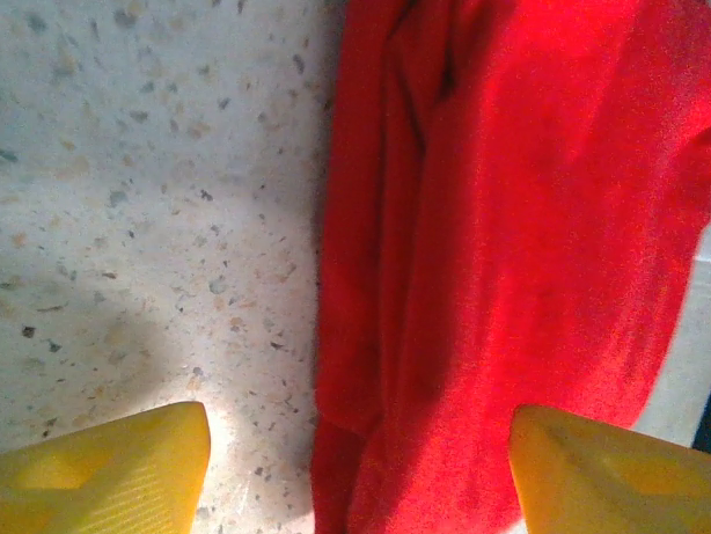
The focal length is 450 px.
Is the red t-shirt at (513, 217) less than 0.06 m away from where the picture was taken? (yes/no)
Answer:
No
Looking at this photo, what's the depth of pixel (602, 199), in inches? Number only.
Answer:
5.3
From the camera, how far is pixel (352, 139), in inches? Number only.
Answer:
4.0
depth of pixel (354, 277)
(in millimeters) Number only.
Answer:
109
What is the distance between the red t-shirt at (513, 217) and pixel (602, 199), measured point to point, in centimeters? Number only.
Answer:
3.8
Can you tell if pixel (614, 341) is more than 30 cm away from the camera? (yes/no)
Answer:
No
